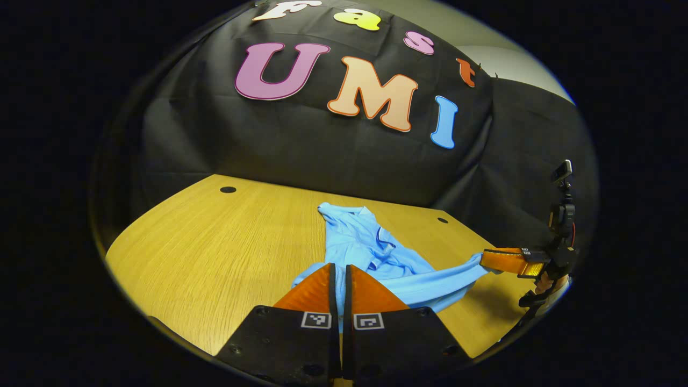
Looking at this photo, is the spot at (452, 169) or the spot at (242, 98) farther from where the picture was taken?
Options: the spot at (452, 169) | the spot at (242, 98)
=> the spot at (452, 169)
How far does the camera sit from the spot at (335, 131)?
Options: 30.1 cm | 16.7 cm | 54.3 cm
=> 54.3 cm
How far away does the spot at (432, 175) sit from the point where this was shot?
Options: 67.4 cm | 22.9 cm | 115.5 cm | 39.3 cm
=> 67.4 cm
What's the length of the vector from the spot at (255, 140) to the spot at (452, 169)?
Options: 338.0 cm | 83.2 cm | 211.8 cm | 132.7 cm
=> 83.2 cm
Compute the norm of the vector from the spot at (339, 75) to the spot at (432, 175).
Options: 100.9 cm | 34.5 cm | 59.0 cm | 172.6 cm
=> 59.0 cm
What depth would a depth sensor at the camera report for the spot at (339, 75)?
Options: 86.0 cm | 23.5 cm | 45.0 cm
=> 45.0 cm
